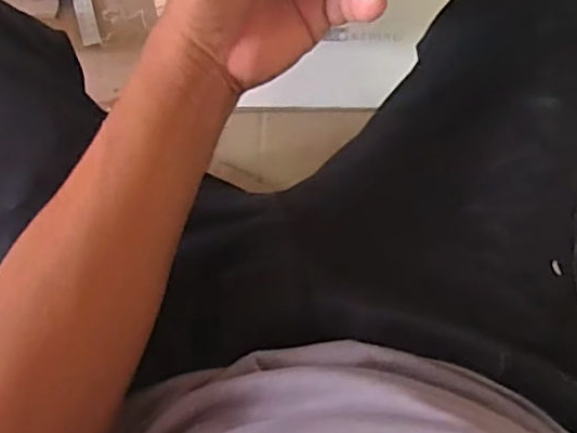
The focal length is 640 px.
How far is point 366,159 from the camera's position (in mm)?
470

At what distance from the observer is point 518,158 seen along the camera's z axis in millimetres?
454

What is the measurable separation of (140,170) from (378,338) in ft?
0.54

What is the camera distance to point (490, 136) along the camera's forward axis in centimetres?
45.7

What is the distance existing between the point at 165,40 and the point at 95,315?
154mm

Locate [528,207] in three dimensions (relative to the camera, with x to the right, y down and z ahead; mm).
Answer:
(155, -8, 449)

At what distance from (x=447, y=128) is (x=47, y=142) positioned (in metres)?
0.28

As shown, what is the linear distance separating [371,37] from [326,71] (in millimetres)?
82

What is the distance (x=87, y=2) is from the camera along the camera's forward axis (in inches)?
33.76

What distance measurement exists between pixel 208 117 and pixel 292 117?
2.077ft

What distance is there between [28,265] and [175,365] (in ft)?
0.34

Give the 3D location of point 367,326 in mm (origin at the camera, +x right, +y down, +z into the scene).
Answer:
(43, 61, 381)

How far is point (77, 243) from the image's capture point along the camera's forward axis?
0.30 m

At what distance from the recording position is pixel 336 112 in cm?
98.5

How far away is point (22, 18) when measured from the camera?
1.666ft

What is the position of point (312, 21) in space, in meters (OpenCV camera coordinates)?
(0.013, -0.115, 0.372)

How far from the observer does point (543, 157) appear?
451 millimetres

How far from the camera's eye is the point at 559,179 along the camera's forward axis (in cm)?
44.9
